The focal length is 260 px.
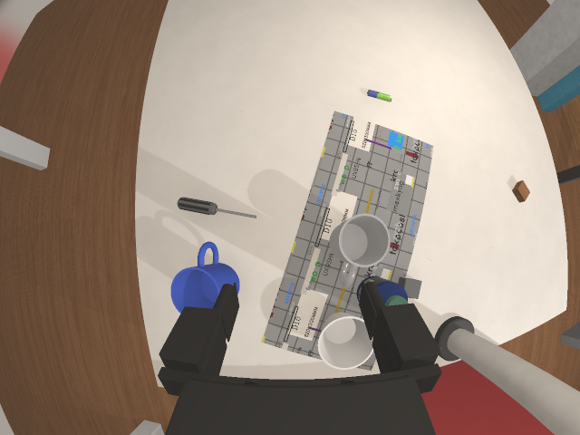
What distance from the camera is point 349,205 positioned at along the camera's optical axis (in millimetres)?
446

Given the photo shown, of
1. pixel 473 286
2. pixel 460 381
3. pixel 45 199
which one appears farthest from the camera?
pixel 45 199

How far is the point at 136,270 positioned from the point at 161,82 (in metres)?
1.230

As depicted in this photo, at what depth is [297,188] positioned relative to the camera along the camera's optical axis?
455 mm

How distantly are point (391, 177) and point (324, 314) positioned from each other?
0.274 meters

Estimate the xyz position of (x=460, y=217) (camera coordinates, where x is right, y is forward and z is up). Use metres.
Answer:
(0.336, 0.434, -0.001)

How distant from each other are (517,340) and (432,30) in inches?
76.96

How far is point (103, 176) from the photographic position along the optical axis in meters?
1.436

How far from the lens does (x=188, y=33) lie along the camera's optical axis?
1.694 feet

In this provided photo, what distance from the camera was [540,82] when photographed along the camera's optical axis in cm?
116.3

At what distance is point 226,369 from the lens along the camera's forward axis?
0.421m

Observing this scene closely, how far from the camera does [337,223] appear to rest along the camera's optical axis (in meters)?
0.443

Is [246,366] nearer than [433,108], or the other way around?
[246,366]

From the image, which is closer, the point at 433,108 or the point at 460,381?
the point at 433,108

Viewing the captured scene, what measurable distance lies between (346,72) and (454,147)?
0.902ft

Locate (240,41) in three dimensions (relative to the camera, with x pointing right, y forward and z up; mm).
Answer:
(-116, 503, 413)

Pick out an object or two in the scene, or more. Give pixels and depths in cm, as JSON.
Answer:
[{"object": "cup", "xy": [344, 342], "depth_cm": 41.4}, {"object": "cube", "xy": [410, 286], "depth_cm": 39.3}, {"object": "mug", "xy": [359, 244], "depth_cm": 43.3}, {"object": "battery", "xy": [379, 95], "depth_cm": 45.7}, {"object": "block", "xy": [521, 191], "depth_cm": 41.1}, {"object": "screwdriver", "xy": [205, 207], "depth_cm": 43.6}]

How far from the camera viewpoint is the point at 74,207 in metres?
1.424
